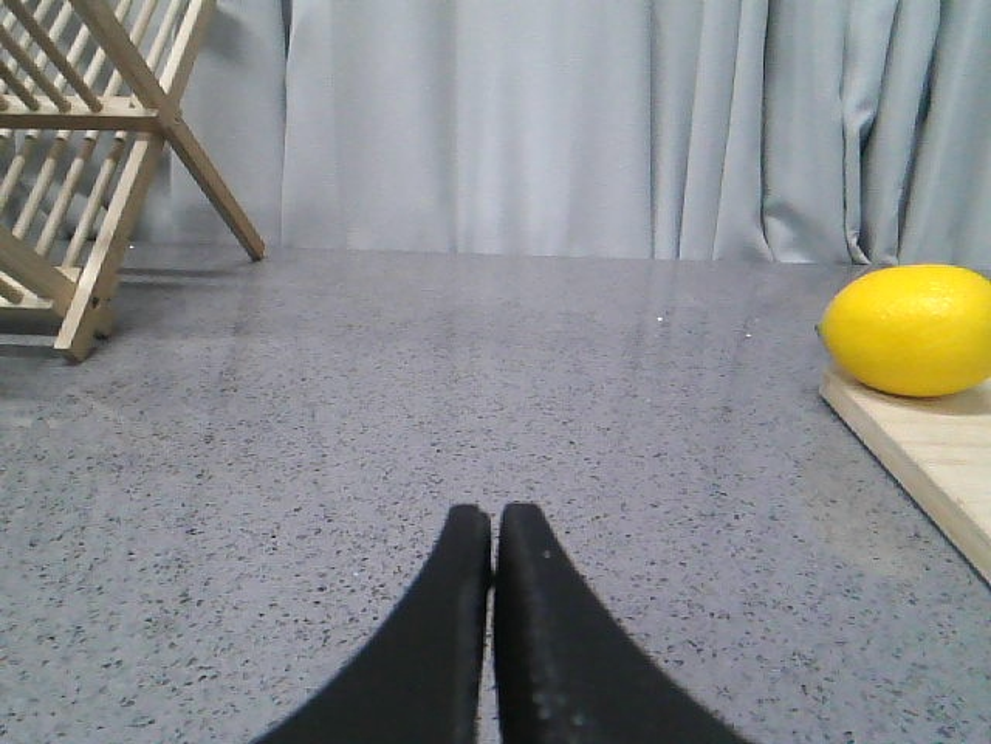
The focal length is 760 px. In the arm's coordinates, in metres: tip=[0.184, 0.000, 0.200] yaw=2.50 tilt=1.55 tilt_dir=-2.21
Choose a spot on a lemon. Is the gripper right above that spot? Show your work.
Lemon: pixel (911, 327)
Going straight down, the gripper lands: below the picture
Gap right in the picture ~ 0.200 m
Gap up in the picture ~ 0.242 m
Picture right, in the arm's axes = (cos(yaw), sin(yaw)) = (cos(2.50), sin(2.50)) = (-0.801, 0.598)
Picture up, in the arm's axes = (-sin(yaw), cos(yaw)) = (-0.598, -0.801)
Move = gap right * picture right + gap up * picture up = 0.200 * (-0.801, 0.598) + 0.242 * (-0.598, -0.801) = (-0.305, -0.074) m
Goal = tip + move = (0.184, 0.000) + (-0.305, -0.074) = (-0.121, -0.074) m
Distance to move = sqrt((-0.305)**2 + (-0.074)**2) = 0.314 m
Lined up (within 0.02 m)? 0.314 >= 0.02, so no
